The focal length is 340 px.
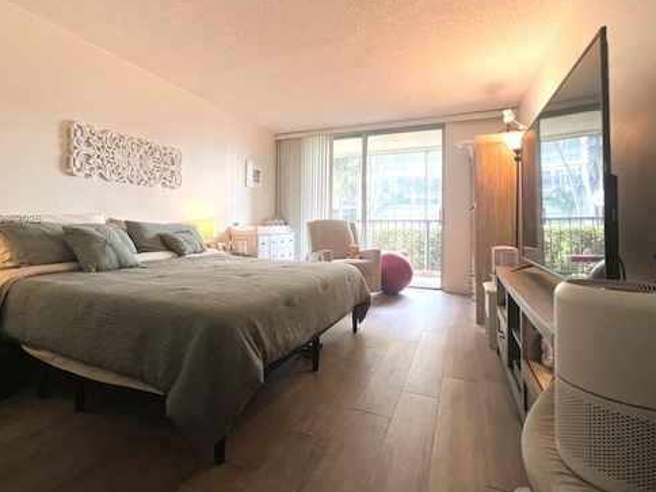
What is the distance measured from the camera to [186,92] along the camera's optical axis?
372 centimetres

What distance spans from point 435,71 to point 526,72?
94cm

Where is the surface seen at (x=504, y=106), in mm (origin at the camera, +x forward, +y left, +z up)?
(4445, -2272, 1840)

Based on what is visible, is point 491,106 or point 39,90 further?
point 491,106

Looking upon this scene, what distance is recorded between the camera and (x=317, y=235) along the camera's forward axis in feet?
14.8

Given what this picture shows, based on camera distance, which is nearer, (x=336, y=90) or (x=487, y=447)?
(x=487, y=447)

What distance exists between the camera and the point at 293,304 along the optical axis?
1.83 metres

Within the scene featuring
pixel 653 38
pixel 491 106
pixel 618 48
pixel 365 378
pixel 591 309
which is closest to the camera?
pixel 591 309

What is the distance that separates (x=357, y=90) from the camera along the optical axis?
12.4 feet

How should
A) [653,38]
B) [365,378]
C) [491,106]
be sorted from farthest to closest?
[491,106] → [365,378] → [653,38]

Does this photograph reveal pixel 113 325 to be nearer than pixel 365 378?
Yes

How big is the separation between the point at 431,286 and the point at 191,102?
14.0 ft

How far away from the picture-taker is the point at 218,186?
14.4ft

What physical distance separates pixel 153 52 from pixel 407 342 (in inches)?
132

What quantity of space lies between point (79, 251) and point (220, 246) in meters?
2.11

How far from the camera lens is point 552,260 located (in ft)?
5.67

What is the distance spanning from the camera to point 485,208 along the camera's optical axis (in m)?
3.28

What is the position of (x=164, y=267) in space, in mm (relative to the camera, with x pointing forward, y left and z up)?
(2385, 1205, -149)

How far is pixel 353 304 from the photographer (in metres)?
2.69

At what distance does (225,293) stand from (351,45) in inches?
93.3

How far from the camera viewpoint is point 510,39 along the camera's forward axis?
2.78m

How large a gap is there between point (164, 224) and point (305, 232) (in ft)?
8.71

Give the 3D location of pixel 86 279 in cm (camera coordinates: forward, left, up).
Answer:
(182, 138, -19)
